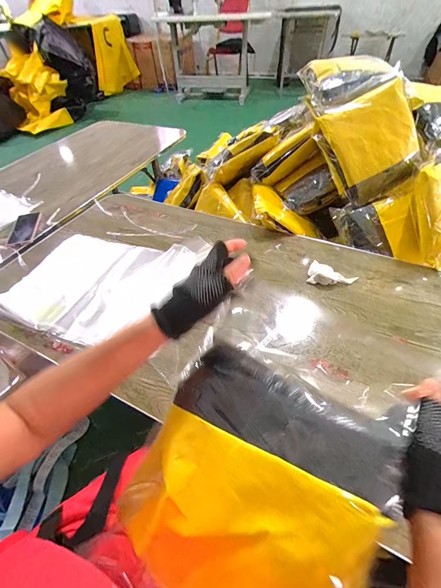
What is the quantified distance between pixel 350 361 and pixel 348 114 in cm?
65.0

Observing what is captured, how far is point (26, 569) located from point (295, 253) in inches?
27.88

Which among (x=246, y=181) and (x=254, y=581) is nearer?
(x=254, y=581)

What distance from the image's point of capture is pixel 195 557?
9.80 inches

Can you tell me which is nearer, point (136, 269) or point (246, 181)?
point (136, 269)

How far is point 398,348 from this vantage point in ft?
1.767

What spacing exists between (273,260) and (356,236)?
0.243 meters

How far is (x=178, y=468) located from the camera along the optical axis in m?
0.276

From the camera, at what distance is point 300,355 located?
53.9 cm

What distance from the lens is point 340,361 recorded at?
52.6 cm

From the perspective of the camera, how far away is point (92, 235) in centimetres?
85.7

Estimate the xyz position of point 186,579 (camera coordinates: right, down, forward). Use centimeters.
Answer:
(-3.1, 26.0, 25.2)

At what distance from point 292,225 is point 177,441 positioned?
681mm

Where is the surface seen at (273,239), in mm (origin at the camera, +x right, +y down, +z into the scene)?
(152, -156, 797)

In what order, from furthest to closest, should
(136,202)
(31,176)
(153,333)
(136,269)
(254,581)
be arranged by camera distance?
(31,176)
(136,202)
(136,269)
(153,333)
(254,581)

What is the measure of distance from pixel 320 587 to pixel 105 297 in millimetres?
607

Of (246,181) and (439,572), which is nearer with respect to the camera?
(439,572)

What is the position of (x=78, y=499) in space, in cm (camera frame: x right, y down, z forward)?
(-21.8, 31.7, 42.6)

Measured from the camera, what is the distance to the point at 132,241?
32.77 inches

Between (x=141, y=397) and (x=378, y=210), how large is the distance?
0.772m

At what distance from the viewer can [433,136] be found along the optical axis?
0.767 meters

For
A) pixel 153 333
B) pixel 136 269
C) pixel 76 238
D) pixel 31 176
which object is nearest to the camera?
pixel 153 333

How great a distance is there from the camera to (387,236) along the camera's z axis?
2.418ft
